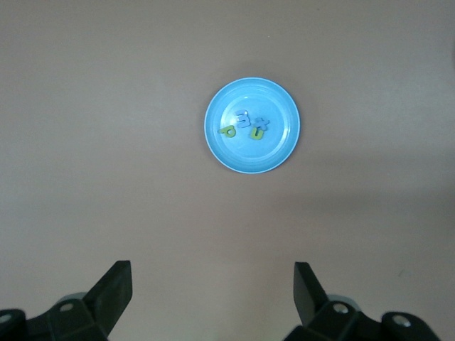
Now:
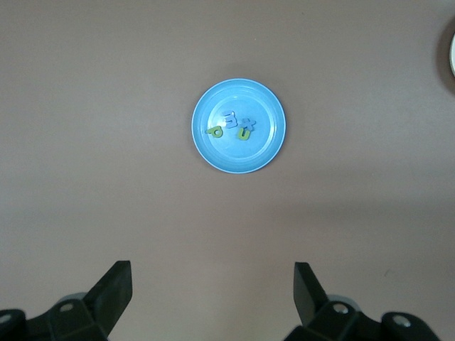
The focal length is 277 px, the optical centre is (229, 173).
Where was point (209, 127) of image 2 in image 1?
[222, 127]
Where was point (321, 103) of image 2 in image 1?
[336, 102]
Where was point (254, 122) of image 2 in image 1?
[268, 121]
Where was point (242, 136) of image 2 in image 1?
[256, 136]
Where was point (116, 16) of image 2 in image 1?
[127, 14]
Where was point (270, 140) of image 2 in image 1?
[284, 139]
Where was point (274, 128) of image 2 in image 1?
[287, 127]
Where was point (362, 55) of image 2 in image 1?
[379, 51]
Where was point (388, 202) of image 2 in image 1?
[403, 202]
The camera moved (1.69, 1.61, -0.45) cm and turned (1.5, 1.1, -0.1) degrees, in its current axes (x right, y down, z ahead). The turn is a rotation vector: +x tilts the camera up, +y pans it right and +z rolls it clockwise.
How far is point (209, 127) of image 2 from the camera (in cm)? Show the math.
Same point in image 1: (222, 127)
Lens distortion: small
With the camera's turn undone = (222, 127) rotated by (-1.5, -1.1, 0.1) degrees = (217, 134)
Parallax in x = 217 − 209 = 8 px, too small to triangulate
Depth ≈ 60.7 cm
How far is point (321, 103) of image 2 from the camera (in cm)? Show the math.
Same point in image 1: (336, 102)
Lens distortion: small
With the camera's turn undone = (336, 102) rotated by (-1.5, -1.1, 0.1) degrees = (329, 110)
Parallax in x = 329 − 321 = 8 px, too small to triangulate
Depth ≈ 59.3 cm
